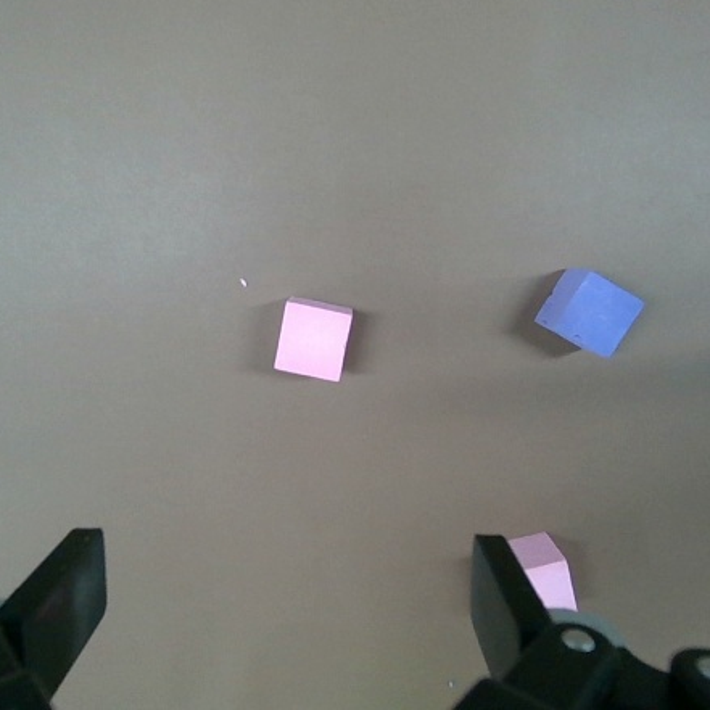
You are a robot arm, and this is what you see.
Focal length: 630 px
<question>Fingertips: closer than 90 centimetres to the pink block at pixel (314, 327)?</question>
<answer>Yes</answer>
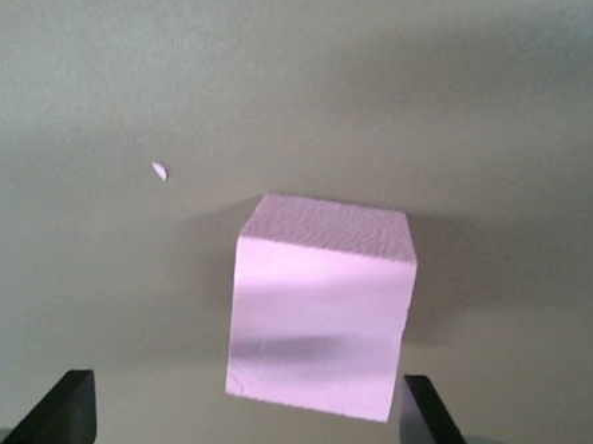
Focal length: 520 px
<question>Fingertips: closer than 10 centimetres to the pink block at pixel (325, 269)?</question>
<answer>Yes</answer>
